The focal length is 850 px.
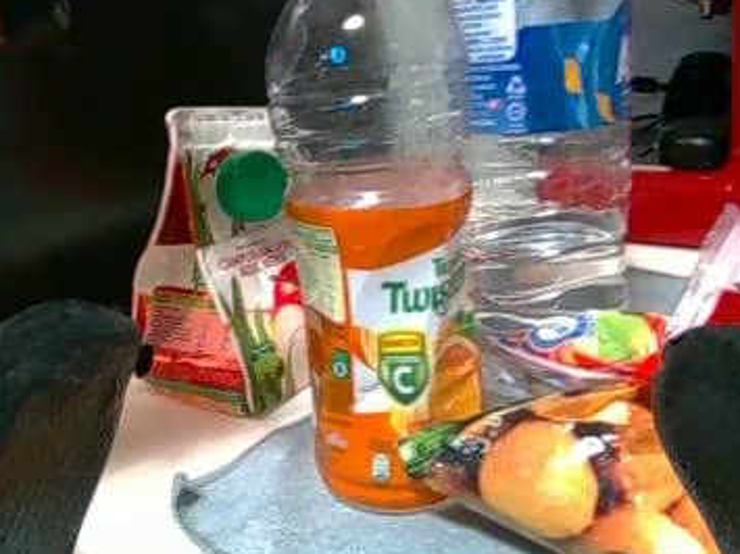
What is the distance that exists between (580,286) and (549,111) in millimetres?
58

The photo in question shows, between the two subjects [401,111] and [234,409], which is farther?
[234,409]

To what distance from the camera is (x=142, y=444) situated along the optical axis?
1.036ft

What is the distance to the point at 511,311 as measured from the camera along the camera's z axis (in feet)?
0.914

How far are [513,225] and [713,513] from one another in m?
0.195

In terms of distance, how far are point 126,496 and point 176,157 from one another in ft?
0.400

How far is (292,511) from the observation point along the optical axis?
0.848 ft

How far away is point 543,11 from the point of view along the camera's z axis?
26.3 cm

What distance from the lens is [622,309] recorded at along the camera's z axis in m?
0.292

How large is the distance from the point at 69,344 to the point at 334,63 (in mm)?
152

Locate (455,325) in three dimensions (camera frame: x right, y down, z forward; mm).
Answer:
(24, 14, 239)

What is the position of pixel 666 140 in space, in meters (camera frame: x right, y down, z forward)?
(0.161, -0.075, 0.469)

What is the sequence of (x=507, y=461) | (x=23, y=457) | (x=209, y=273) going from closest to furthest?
(x=23, y=457), (x=507, y=461), (x=209, y=273)

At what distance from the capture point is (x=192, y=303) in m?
0.329

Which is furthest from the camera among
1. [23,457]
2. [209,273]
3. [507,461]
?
[209,273]

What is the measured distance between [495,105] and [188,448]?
0.164 meters

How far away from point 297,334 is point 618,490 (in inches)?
6.32

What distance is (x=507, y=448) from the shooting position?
213mm

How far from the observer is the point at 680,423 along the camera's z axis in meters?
0.098

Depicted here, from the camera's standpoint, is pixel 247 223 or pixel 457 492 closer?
pixel 457 492

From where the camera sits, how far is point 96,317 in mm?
92

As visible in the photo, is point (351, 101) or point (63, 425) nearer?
point (63, 425)

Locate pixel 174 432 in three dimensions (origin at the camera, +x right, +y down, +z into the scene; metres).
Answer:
(-0.076, 0.060, 0.321)
